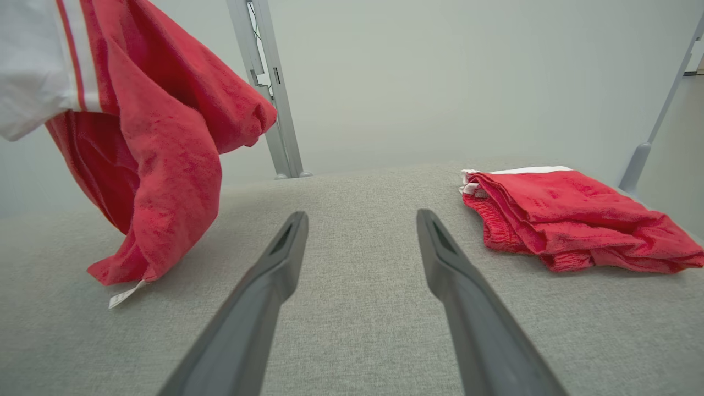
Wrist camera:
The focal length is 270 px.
Prompt: Looking at this photo, what's the depth of the spot at (x=390, y=54)? Use cm.
Response: 59.8 cm

Prompt: The spot at (x=284, y=125) or the spot at (x=399, y=18), farther from camera?
Response: the spot at (x=284, y=125)

Prompt: distance camera the spot at (x=346, y=380)
Use cm.
Response: 17.3 cm

Prompt: Depth ordering question: the spot at (x=362, y=223) in front of the spot at (x=631, y=338) relative to the camera?
Response: no

